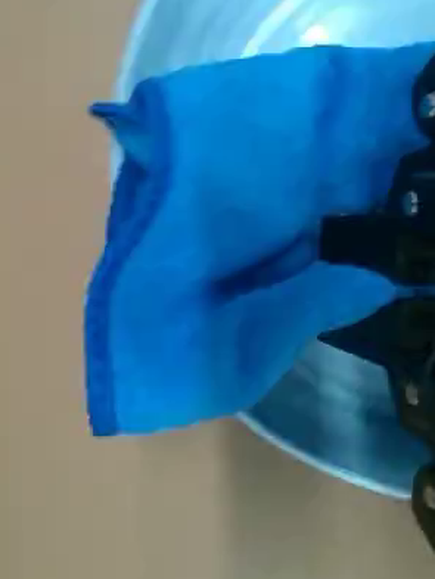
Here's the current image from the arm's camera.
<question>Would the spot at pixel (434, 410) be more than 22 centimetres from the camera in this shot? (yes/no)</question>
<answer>no</answer>
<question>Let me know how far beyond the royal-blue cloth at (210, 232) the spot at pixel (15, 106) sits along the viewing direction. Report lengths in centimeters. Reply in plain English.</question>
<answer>Taking the royal-blue cloth at (210, 232) as the reference, the spot at pixel (15, 106) is farther away by 5.9 centimetres.</answer>
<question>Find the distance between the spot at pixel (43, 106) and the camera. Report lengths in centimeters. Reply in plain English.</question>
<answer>From where the picture was taken, the spot at pixel (43, 106) is about 18.7 centimetres away.</answer>
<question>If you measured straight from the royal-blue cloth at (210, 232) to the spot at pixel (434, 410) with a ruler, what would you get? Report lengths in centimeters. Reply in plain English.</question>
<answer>The direct distance between the royal-blue cloth at (210, 232) and the spot at pixel (434, 410) works out to 5.9 centimetres.</answer>
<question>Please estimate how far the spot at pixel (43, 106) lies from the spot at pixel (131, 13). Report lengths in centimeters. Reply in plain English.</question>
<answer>The Euclidean distance from the spot at pixel (43, 106) to the spot at pixel (131, 13) measures 4.3 centimetres.</answer>
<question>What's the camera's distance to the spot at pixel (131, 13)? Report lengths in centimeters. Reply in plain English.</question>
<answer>Along the camera's viewing axis, the spot at pixel (131, 13) is 18.3 centimetres out.</answer>
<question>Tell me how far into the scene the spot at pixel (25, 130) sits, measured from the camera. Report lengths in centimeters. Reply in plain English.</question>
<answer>The distance between the camera and the spot at pixel (25, 130) comes out to 18.8 centimetres.</answer>
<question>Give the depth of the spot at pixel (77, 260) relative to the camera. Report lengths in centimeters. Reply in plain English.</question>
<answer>Along the camera's viewing axis, the spot at pixel (77, 260) is 19.1 centimetres out.</answer>
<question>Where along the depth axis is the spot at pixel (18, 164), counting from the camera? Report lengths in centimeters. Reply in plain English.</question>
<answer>The spot at pixel (18, 164) lies at roughly 19.0 centimetres from the camera.</answer>
